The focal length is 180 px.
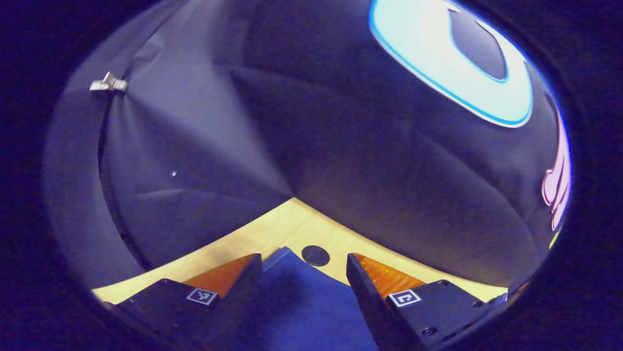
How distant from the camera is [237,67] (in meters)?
0.27

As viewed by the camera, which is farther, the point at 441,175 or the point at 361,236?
the point at 361,236

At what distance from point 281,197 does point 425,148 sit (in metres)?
0.36

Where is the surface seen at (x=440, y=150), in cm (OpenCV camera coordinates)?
(18.1, -3.9, 19.7)

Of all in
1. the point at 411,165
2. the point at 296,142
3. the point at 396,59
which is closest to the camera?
the point at 396,59

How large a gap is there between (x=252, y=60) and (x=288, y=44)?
8.5 centimetres

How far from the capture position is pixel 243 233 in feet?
1.00

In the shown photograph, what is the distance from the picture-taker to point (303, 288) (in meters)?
0.23

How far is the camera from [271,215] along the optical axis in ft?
1.24

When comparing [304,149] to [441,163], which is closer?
[441,163]

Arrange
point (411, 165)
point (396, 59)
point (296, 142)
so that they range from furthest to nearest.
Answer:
point (296, 142) → point (411, 165) → point (396, 59)

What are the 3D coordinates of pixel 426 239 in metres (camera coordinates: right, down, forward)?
(0.234, 0.145, 0.282)

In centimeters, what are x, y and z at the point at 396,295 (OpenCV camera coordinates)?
(4.5, 7.1, 6.4)

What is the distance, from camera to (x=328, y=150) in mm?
299

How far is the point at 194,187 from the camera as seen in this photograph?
0.37m

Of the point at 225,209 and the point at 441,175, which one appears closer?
the point at 441,175

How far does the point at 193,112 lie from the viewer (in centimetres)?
29.6

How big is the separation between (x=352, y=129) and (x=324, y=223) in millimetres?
256

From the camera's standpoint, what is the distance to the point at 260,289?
20.2cm

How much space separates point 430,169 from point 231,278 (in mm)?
277

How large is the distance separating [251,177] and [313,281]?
0.977 ft

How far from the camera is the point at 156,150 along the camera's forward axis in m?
0.28

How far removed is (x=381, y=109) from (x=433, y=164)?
116 mm
